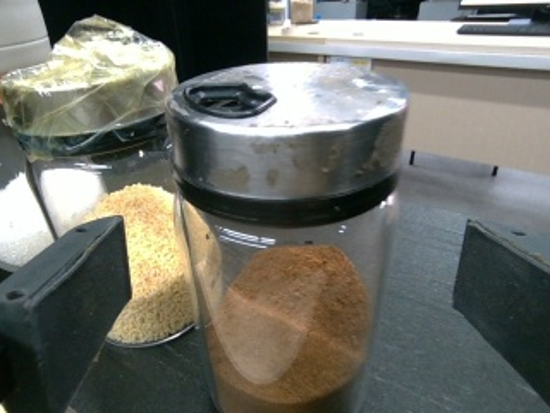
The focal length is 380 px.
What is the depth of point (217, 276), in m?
0.089
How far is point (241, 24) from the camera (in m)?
1.152
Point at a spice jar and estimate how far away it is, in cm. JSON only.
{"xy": [85, 98], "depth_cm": 10.4}
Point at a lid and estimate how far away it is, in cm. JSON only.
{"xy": [284, 129], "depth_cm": 6.5}
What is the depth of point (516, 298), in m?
0.074
